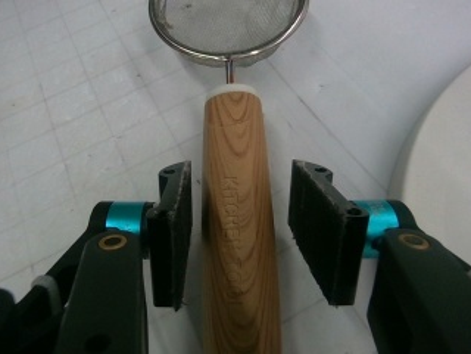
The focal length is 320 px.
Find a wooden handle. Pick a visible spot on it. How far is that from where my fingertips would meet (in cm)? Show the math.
Where the fingertips would meet: at (234, 195), depth ≈ 11.2 cm
Wooden handle: at (240, 276), depth ≈ 8.9 cm
Forward = object depth - fingertip depth = 8.9 - 11.2 = -2.3 cm
Right of the fingertips ≈ 0.0 cm
Down from the fingertips ≈ 2.1 cm
Distance = sqrt(forward^2 + right^2 + down^2) = sqrt((-2.3)^2 + 0.0^2 + 2.1^2) = 3.1 cm
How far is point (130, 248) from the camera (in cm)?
6.4
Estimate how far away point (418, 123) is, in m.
0.12
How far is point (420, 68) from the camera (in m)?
0.14
